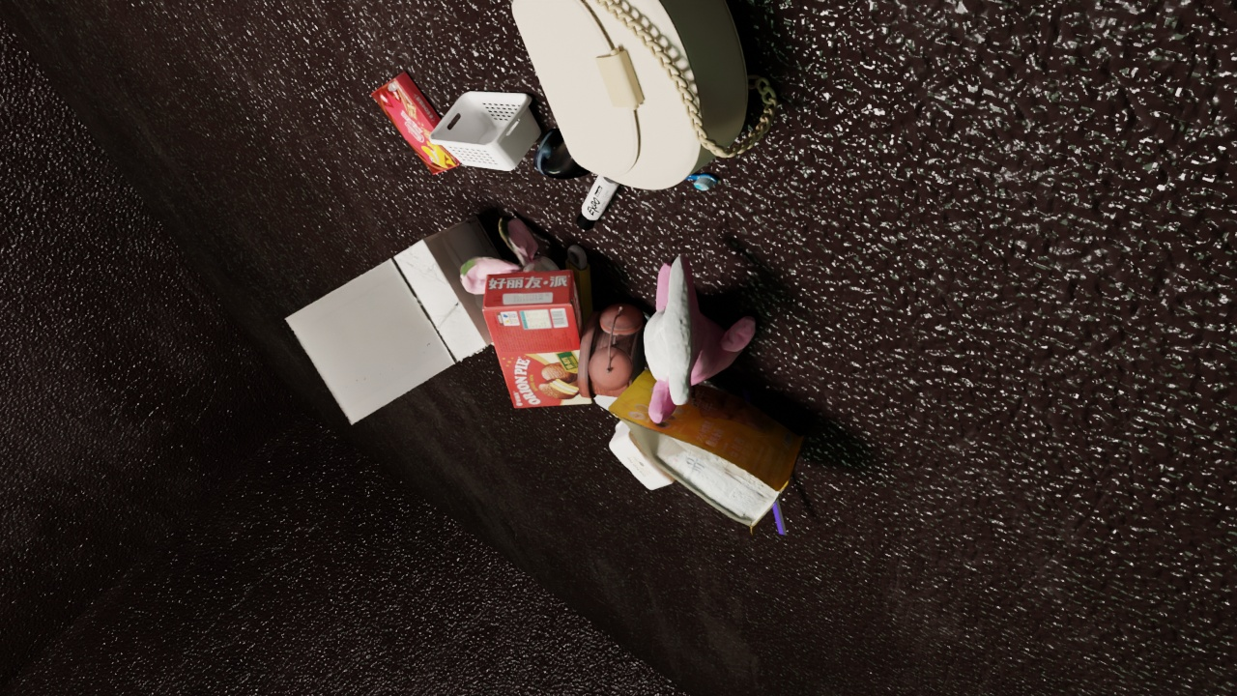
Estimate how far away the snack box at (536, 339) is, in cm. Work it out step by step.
Edge pixels: (534, 271), (534, 407)
Real size ≈ 18.2 cm
Apparent size = 407 - 271 = 136 px
Focal length ≈ 890 px
Distance from the camera = focal length × real size / apparent size = 890 × 18.2 / 136 = 119.1 cm
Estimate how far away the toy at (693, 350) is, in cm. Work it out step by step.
Edge pixels: (750, 316), (655, 423)
Real size ≈ 16.3 cm
Apparent size = √((750 - 655)² + (423 - 316)²) = 143 px
Distance from the camera = focal length × real size / apparent size = 890 × 16.3 / 143 = 101.4 cm
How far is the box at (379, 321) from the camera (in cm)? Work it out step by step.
Edge pixels: (309, 358), (496, 251)
Real size ≈ 29.2 cm
Apparent size = √((496 - 309)² + (358 - 251)²) = 215 px
Distance from the camera = focal length × real size / apparent size = 890 × 29.2 / 215 = 120.9 cm
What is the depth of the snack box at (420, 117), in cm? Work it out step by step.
Edge pixels: (388, 81), (455, 168)
Real size ≈ 14.5 cm
Apparent size = √((455 - 388)² + (168 - 81)²) = 110 px
Distance from the camera = focal length × real size / apparent size = 890 × 14.5 / 110 = 117.3 cm
